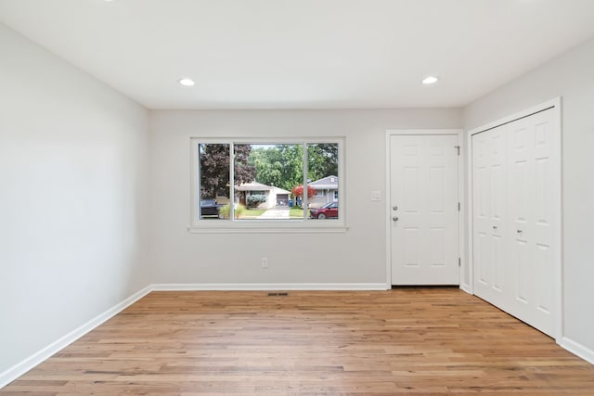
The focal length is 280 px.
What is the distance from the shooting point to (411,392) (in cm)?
175

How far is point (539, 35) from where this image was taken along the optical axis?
199cm

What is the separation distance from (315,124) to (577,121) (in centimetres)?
247

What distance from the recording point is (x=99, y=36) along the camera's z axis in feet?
6.55

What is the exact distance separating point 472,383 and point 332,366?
0.91m

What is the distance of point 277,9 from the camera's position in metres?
1.71

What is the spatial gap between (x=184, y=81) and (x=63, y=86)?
3.12 feet

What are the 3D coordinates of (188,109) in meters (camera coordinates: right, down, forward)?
(-1.41, -1.15, 3.67)

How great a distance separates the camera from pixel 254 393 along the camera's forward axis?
5.74 feet

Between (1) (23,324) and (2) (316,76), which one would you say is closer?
(1) (23,324)

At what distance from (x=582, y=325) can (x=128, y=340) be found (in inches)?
142

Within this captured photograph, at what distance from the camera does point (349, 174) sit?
3.67 metres

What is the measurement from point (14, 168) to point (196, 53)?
150cm

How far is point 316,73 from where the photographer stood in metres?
2.59

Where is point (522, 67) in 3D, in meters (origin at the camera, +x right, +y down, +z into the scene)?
(2.00, -1.16, 2.49)

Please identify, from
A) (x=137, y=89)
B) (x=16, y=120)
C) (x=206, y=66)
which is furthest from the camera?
(x=137, y=89)

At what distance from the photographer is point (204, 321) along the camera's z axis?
275cm

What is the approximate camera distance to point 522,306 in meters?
2.72

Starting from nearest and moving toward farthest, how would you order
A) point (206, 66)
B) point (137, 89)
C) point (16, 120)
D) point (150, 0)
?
point (150, 0) → point (16, 120) → point (206, 66) → point (137, 89)

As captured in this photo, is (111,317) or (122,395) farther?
(111,317)

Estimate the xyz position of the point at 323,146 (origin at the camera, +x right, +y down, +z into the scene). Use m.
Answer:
(0.35, -0.70, 3.77)

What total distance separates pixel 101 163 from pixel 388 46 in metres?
2.82
